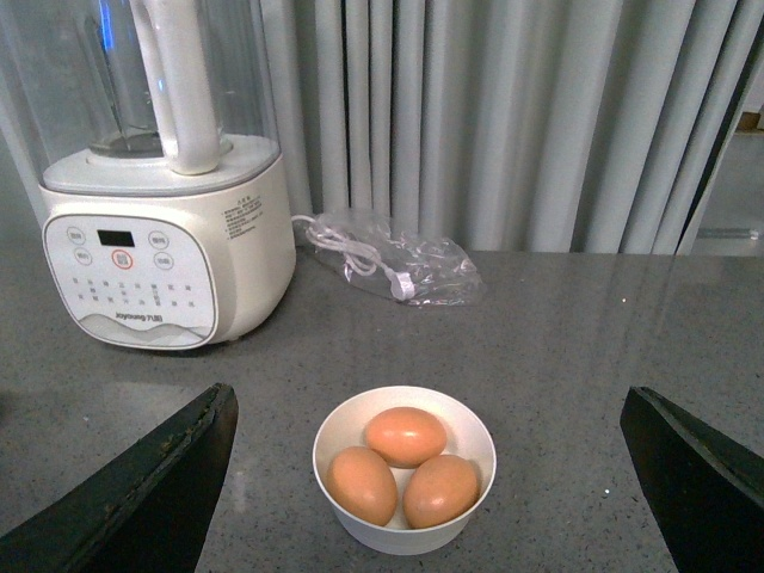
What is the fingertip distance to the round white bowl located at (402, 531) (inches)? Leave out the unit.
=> 7.6
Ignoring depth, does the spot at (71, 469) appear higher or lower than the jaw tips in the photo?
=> lower
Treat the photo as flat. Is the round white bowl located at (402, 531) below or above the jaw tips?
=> below
